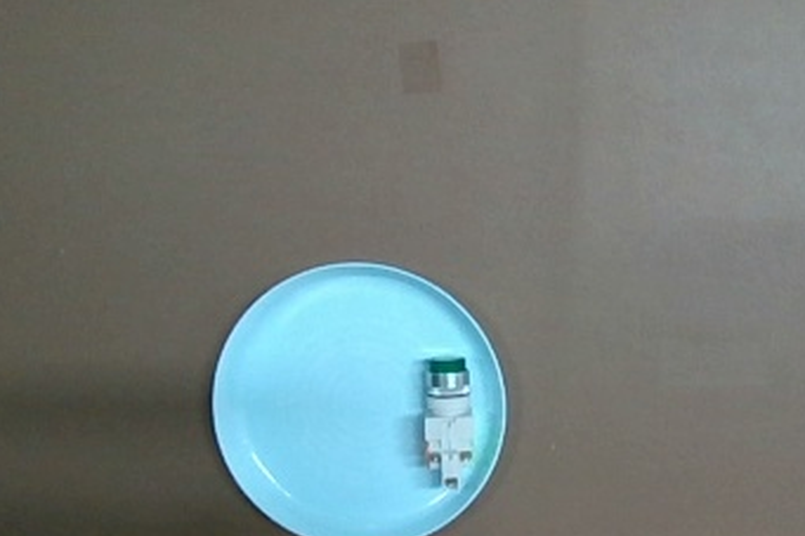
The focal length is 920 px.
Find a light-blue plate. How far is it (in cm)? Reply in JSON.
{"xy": [324, 357], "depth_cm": 58.6}
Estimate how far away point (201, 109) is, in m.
0.563
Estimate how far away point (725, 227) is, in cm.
58.3
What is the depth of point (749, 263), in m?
0.586
